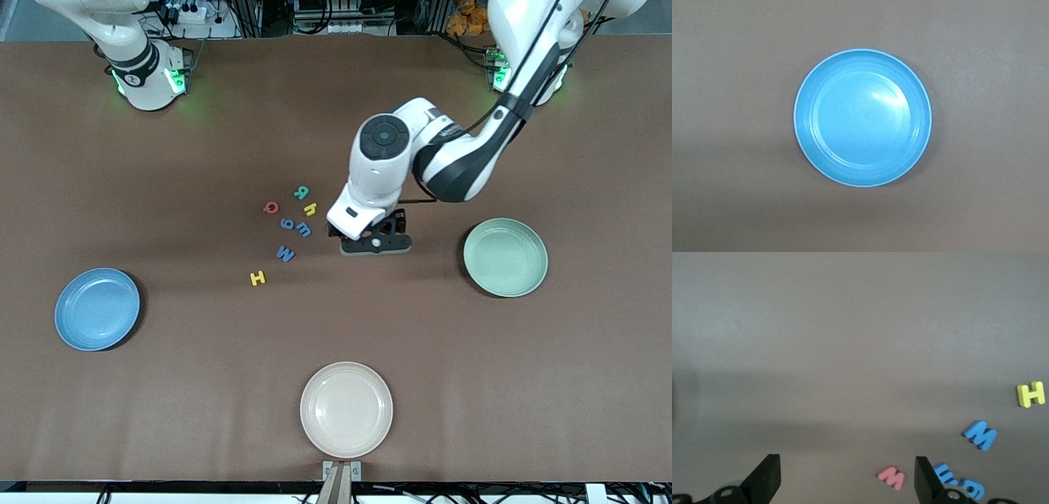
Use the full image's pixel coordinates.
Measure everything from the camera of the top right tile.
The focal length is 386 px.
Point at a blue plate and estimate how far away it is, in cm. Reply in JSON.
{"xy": [861, 118], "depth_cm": 57.0}
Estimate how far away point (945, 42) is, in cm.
55.9
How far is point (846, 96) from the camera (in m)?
0.56
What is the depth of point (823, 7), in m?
0.55
